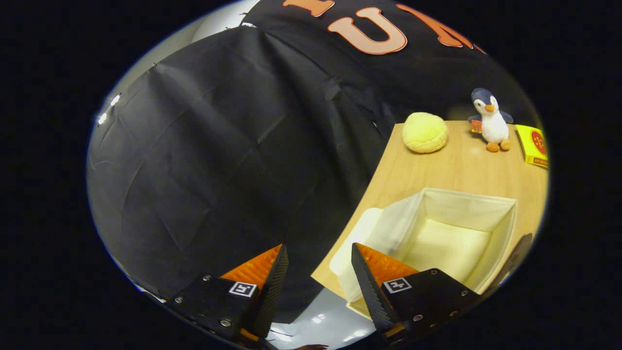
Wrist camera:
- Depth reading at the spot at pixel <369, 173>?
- 110.2 cm
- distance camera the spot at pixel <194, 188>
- 47.0 cm
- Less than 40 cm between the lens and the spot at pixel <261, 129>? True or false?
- false
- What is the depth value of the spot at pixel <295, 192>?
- 76.2 cm
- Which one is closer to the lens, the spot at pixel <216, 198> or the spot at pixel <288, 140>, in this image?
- the spot at pixel <216, 198>
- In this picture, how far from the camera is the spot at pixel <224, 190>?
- 55.1 cm
